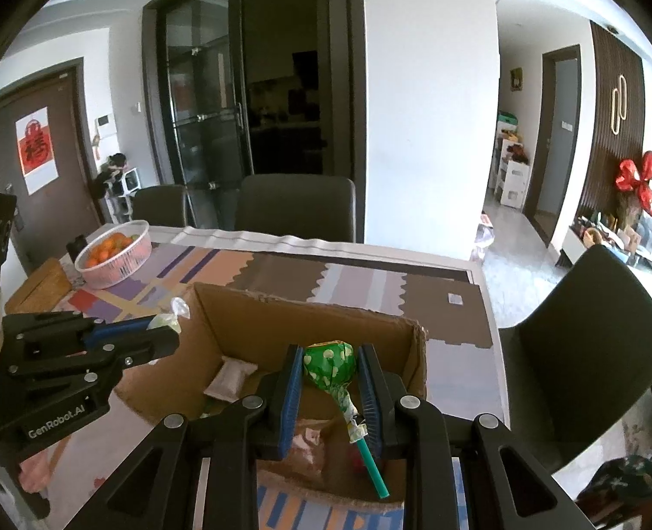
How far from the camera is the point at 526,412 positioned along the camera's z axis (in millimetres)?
413

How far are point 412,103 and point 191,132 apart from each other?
1.443m

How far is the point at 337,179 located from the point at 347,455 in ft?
2.076

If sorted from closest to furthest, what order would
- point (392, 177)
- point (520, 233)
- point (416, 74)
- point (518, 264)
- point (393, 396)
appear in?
point (393, 396), point (416, 74), point (392, 177), point (518, 264), point (520, 233)

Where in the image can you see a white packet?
(232,378)

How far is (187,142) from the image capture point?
158.6 centimetres

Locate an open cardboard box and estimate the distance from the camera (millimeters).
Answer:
(257, 324), 259 millimeters

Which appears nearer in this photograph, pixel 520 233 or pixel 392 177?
pixel 392 177

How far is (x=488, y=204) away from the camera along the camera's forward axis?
277.7 cm

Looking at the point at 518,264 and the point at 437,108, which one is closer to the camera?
the point at 437,108

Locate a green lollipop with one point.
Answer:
[329, 365]

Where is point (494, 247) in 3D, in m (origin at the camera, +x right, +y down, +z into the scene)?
(1.468, -0.170, 1.979)

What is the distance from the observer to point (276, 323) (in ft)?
0.821

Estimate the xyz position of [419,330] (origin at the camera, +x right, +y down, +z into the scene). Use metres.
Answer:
(0.075, 0.052, 0.200)

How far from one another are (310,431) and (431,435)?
21.0cm

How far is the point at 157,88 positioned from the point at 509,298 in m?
2.882

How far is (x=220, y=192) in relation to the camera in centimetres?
175.0

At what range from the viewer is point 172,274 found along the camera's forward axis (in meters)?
0.541

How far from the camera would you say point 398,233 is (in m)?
1.370

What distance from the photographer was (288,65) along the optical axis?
1.408 m

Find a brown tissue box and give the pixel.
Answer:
(38, 290)
